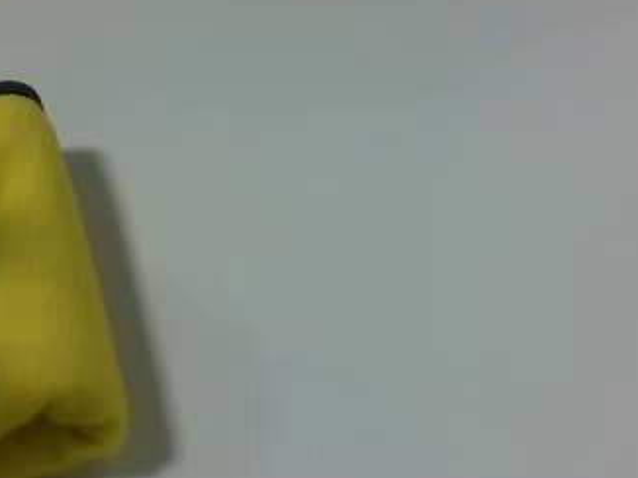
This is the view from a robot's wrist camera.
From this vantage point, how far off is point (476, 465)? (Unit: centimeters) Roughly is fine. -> Looks like 43 centimeters.
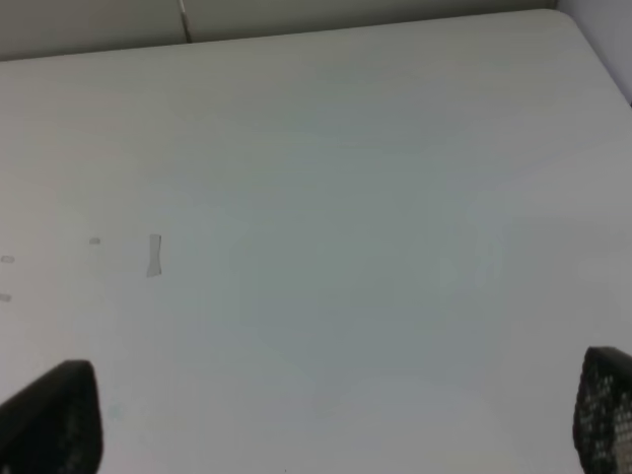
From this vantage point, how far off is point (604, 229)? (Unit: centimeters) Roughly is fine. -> Looks like 50 centimeters.
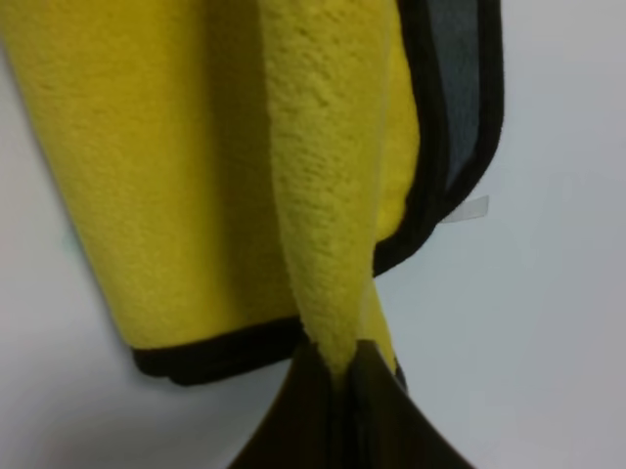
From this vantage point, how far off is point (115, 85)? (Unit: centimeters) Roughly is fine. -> Looks like 15 centimeters.
